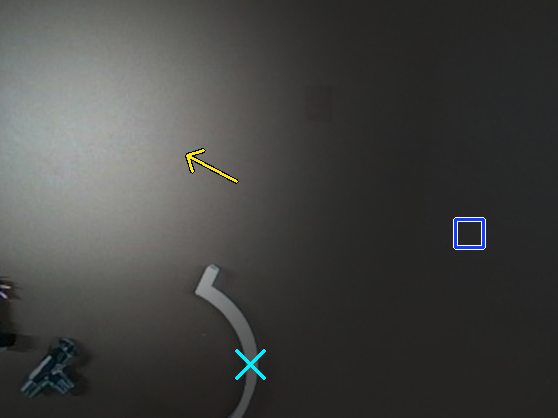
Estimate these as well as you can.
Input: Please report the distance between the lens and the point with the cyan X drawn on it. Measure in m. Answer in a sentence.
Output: The point with the cyan X drawn on it is at a depth of 0.562 m.
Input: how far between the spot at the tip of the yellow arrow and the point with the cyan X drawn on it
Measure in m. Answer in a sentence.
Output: The point with the cyan X drawn on it lies at a distance from the spot at the tip of the yellow arrow of about 0.189 m.
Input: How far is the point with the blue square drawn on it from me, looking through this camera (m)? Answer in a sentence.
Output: The point with the blue square drawn on it has a depth from the camera of 0.556 m.
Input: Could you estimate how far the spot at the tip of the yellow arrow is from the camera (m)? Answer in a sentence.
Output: The range from the camera to the spot at the tip of the yellow arrow is 0.574 m.
